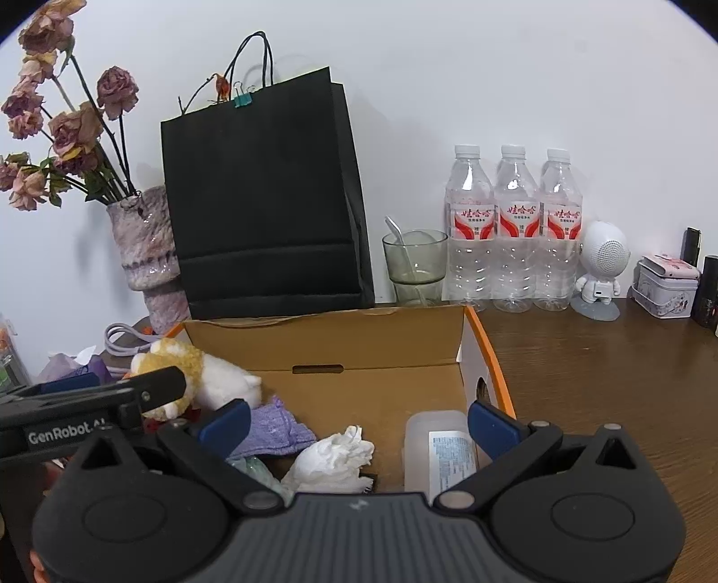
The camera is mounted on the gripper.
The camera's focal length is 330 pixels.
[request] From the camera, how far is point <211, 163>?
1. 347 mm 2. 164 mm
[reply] 1
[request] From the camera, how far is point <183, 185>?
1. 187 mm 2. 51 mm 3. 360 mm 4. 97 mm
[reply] 3
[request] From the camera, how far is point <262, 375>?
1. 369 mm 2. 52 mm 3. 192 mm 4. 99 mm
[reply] 1
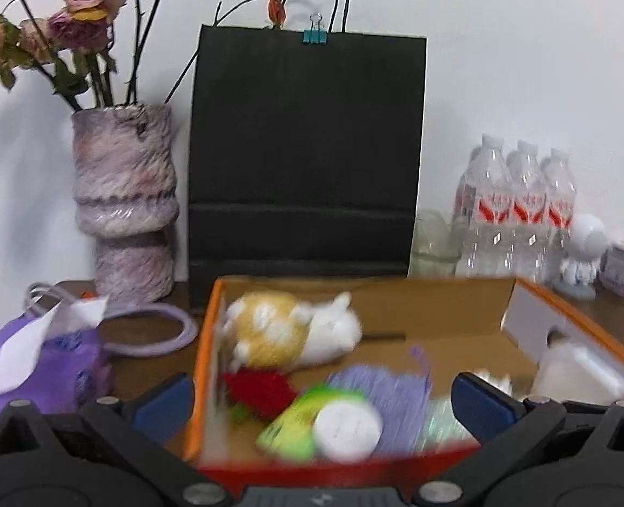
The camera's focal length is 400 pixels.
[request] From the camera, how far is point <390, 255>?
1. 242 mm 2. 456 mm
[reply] 2
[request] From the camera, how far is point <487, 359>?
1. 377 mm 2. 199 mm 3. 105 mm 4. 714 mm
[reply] 1
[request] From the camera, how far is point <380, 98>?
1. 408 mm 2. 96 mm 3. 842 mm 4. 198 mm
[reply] 1
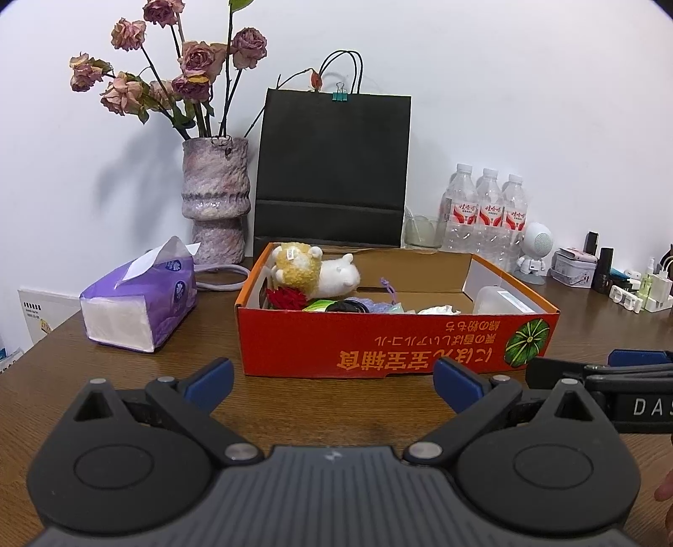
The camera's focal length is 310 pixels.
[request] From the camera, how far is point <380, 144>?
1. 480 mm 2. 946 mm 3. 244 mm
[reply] 1
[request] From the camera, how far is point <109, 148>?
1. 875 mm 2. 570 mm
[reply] 2
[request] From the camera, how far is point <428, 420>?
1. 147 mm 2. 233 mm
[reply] 2
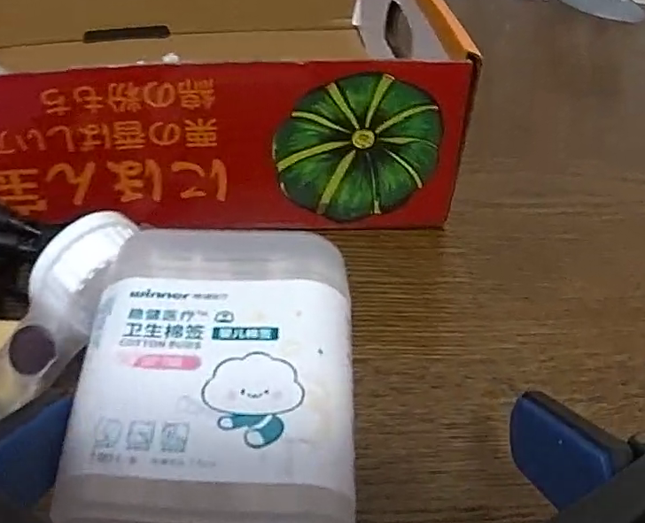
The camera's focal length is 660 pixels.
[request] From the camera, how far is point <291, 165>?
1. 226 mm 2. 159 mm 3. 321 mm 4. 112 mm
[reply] 1
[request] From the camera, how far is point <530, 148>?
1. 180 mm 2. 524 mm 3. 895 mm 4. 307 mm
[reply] 4
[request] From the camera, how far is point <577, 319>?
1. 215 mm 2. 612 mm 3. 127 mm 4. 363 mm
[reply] 1
